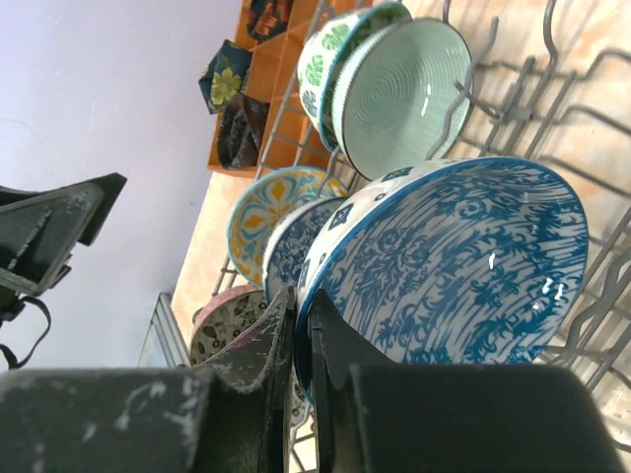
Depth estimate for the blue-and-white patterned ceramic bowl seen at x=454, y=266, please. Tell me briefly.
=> The camera is separated from the blue-and-white patterned ceramic bowl seen at x=454, y=266 by 0.172 metres.
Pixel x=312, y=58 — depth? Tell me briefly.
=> Pixel x=312, y=58 is at a depth of 0.282 metres.
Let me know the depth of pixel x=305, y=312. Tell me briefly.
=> The depth of pixel x=305, y=312 is 0.114 metres.
